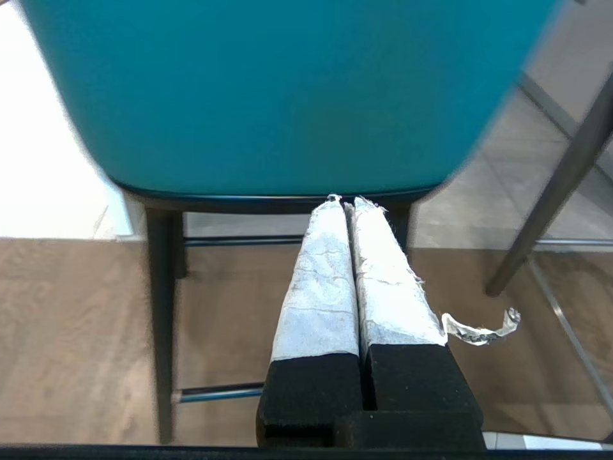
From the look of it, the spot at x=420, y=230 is 116.3 cm from the camera.
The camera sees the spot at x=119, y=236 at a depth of 104.5 cm.
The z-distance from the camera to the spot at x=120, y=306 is 89.8 cm.
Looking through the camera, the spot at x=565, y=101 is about 157.5 cm away.
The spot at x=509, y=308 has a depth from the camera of 98.4 cm.
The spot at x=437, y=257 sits 109.2 cm from the camera.
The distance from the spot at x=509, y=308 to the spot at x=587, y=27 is 116.0 cm.
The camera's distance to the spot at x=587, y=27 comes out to 147.3 cm.
